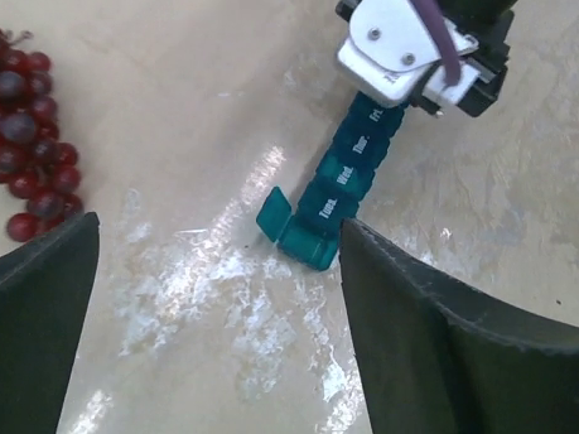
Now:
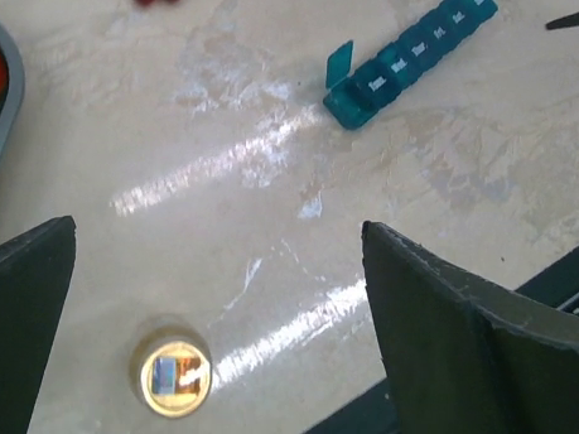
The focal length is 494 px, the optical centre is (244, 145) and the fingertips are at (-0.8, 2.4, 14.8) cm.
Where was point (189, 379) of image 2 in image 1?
out of view
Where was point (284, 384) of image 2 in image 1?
out of view
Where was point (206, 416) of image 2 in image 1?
out of view
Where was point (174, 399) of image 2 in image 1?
out of view
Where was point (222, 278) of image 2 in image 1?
out of view
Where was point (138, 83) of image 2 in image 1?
[80, 355]
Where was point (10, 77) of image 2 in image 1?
out of view
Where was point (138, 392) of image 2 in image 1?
out of view
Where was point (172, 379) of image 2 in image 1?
out of view
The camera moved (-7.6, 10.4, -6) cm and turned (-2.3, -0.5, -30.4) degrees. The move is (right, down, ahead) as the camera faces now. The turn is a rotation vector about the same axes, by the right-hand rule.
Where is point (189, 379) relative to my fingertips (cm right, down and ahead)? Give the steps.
Same point in image 1: out of view, so can't triangulate
Depth ≈ 26.0 cm
Right of the camera = (x - centre x) * depth / focal length = (189 - 244) * 26.0 / 494 = -2.9 cm
Down from the camera = (y - centre y) * depth / focal length = (379 - 145) * 26.0 / 494 = 12.3 cm
Offset = (right, down, depth) - fingertips = (-2.9, 12.3, 26.0) - (-0.8, 2.4, 14.8) = (-2.1, 9.9, 11.2) cm
Would closing now pinch that exact spot? no
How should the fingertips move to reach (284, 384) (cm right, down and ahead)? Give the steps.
Same point in image 1: out of view, so can't triangulate
Depth ≈ 35.9 cm
Right of the camera ≈ 3.0 cm
Down from the camera ≈ 17.5 cm
Offset = (right, down, depth) - fingertips = (3.0, 17.5, 35.9) - (-0.8, 2.4, 14.8) = (3.8, 15.1, 21.1) cm
Would closing now pinch that exact spot? no
